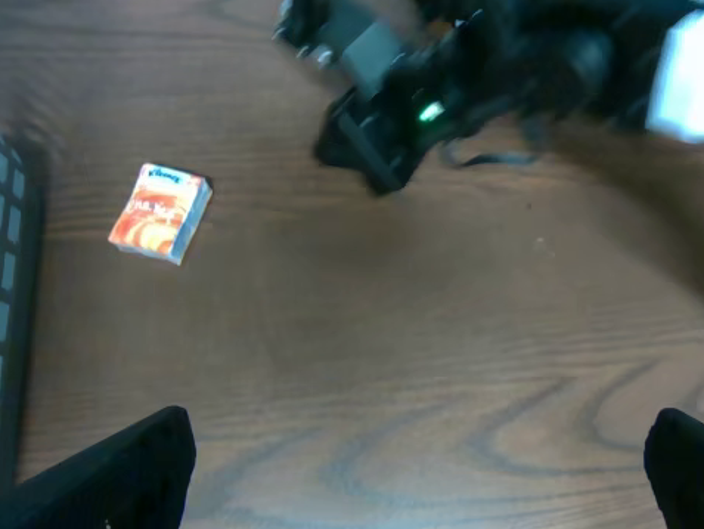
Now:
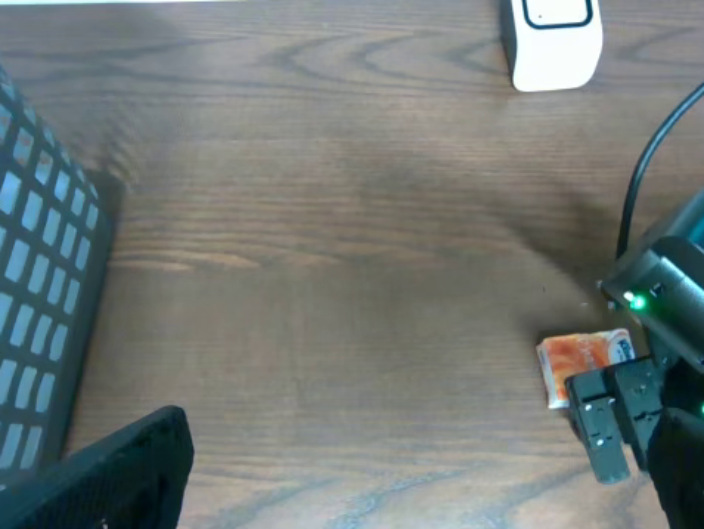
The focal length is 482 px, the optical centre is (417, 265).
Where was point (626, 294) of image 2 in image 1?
moved
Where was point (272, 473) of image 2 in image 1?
[253, 431]
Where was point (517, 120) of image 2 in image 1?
hidden
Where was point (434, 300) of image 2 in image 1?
[397, 247]
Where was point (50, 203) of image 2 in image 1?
out of view
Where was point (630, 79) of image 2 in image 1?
hidden
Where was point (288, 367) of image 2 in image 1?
[257, 325]
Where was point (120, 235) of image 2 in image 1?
[51, 206]
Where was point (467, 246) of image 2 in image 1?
[424, 191]
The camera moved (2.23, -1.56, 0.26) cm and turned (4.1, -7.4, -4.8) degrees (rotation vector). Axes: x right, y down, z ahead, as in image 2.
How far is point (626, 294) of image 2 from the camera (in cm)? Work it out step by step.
Same point in image 1: it moved, so can't triangulate
Depth ≈ 21.1 cm
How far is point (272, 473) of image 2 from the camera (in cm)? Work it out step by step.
Same point in image 1: (253, 431)
Lens distortion: small
With the camera's turn undone = (253, 431) rotated by (-4.1, 7.4, 4.8) degrees = (302, 452)
Disparity in x = 302 - 272 = 30 px
Pixels from centre = 302 - 417 = -115 px
Depth = (focal length × move right - pixels from centre × move ahead) / disparity = (482 × 2.23 - (-115) × 0.26) / 30 = (1074.86 - (-29.9)) / 30 = 1104.76 / 30 = 36.8 cm
